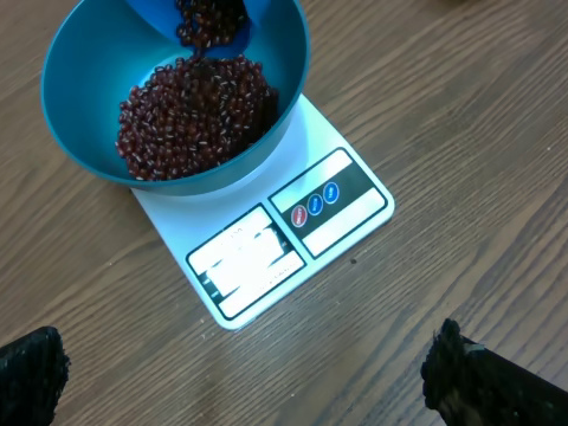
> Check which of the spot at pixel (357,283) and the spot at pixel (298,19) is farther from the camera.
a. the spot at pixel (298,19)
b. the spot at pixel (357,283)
b
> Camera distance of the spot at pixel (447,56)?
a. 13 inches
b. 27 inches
a
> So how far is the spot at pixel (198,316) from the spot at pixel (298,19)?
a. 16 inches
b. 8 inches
b
